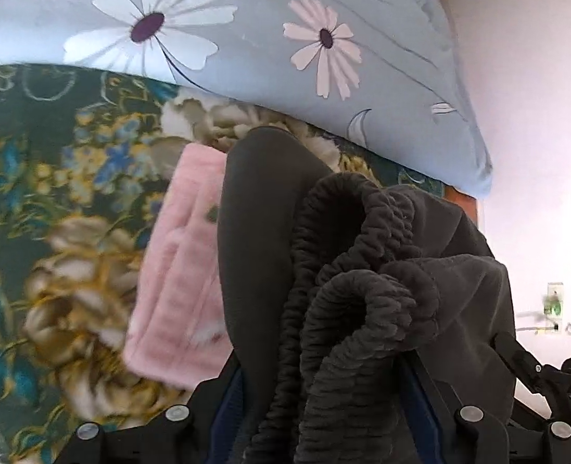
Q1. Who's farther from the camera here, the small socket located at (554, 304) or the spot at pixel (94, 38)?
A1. The small socket located at (554, 304).

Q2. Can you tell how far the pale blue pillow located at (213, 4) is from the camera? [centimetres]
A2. 28.9 centimetres.

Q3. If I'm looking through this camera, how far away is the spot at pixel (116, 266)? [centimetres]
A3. 27.1 centimetres.

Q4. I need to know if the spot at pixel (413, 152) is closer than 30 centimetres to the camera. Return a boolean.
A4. False

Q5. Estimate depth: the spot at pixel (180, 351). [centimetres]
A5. 22.5 centimetres.

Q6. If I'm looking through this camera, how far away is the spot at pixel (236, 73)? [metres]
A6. 0.316 metres.

